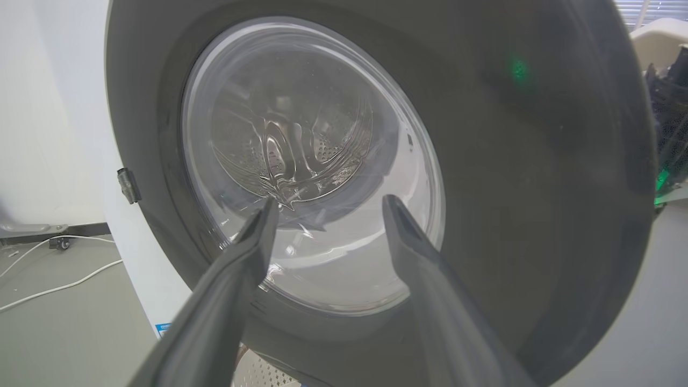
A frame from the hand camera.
1. distance the point at 57,128 and the point at 106,367
In centimeters, please. Number only.
72.9
2. The point at 73,243 closer than the point at 106,367? Answer yes or no.
No.
3. Which of the point at 129,335 and the point at 57,128 is at the front, depth-wise?
point at 129,335
4. What's the z-distance of the point at 97,62 from the camera? In centimeters, please. Number only.
29.7
5. How far off is the point at 110,163 from whoever took this picture? In centimeters, please. Number only.
34.5
6. From where this photo was taken, how far away is the point at 138,217? In centimeters, please. Number only.
38.7
